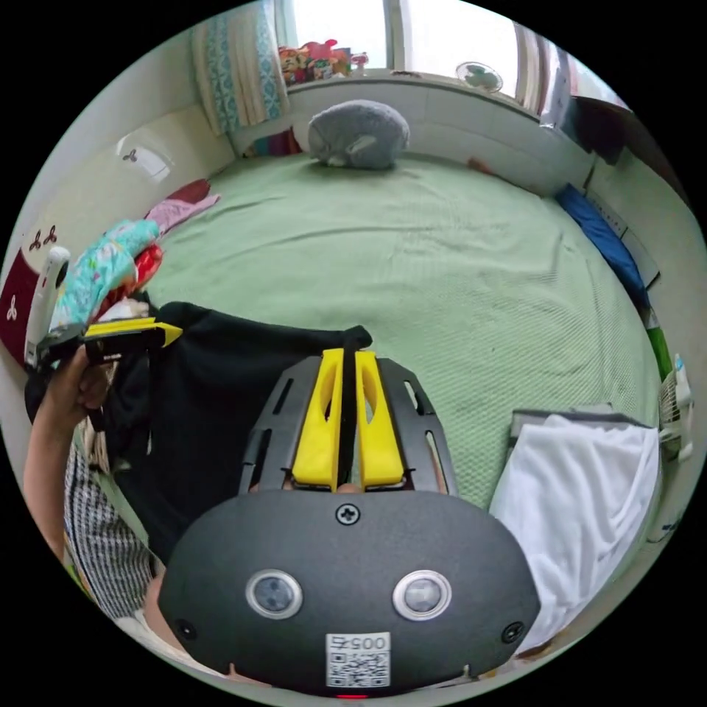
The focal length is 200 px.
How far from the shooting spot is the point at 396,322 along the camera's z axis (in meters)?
0.251

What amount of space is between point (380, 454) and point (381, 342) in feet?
0.603

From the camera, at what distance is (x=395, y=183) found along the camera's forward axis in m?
0.491

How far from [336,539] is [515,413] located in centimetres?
21.8

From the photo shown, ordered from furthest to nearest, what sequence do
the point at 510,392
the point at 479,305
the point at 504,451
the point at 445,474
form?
the point at 479,305 → the point at 510,392 → the point at 504,451 → the point at 445,474

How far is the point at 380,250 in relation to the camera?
31.8cm

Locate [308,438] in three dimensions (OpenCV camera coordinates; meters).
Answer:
(-0.017, 0.029, 0.070)

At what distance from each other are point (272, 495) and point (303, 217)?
0.501m

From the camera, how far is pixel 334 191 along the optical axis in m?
0.463

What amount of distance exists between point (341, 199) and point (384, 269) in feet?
1.022

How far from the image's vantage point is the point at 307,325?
0.843 ft

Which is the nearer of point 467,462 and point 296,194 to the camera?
point 467,462

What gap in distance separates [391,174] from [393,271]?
1.861 feet

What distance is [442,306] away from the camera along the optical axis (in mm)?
257

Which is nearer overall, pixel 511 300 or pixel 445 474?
pixel 445 474

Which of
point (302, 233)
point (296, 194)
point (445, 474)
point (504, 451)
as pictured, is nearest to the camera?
point (445, 474)

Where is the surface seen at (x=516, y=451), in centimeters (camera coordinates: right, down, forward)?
(15.2, 8.8, 14.5)

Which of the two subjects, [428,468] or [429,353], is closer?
[428,468]

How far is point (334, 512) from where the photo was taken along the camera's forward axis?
44 mm

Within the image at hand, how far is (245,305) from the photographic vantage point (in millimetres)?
279

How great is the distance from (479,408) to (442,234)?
13.38 inches

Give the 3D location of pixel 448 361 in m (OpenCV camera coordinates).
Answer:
(0.109, 0.004, 0.226)

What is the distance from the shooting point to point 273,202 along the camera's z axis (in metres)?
0.456
